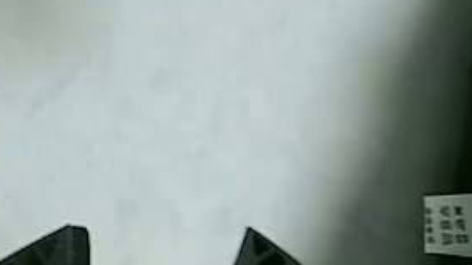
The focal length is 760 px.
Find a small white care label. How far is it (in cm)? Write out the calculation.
Position in the image: (455, 219)
Opposite edges: (458, 194), (458, 255)
Span in pixels = 255 − 194 = 61 px
Actual span ≈ 1.4 cm
Distance = focal length × actual span ÷ span in pixels = 760 × 1.4 ÷ 61 = 17.4 cm
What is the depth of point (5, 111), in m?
0.175
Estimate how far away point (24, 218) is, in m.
0.179
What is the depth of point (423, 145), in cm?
18.4
